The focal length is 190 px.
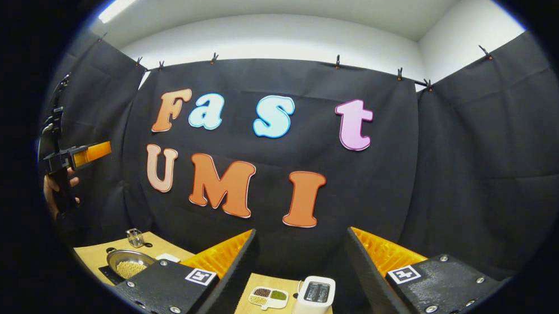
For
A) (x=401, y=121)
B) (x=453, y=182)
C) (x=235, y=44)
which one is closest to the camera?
(x=453, y=182)

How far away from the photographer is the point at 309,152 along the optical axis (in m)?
0.764

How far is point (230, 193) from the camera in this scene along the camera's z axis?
0.786m

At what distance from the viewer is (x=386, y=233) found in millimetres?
708

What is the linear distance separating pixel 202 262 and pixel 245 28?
1.800 m

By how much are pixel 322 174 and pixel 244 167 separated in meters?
0.332

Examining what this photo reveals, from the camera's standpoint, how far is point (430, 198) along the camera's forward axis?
0.646m

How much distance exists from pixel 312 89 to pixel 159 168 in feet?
3.084

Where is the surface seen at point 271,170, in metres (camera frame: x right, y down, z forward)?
(-0.034, 0.063, 0.777)

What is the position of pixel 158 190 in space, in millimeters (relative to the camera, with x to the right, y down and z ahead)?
(-715, 205, 897)

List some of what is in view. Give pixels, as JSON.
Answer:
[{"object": "induction cooktop", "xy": [107, 273]}, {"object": "little wire basket", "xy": [135, 238]}, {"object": "pot", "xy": [129, 264]}, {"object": "small divided dish", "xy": [268, 296]}, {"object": "white toaster", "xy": [314, 296]}]

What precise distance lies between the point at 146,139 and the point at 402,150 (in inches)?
56.19

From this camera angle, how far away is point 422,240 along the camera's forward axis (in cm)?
59.8

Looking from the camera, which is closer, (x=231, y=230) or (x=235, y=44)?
(x=231, y=230)

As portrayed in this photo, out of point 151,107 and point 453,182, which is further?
point 151,107

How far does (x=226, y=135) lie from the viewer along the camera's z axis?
2.715 feet

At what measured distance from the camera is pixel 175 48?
1297 millimetres

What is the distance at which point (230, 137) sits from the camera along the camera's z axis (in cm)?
82.1
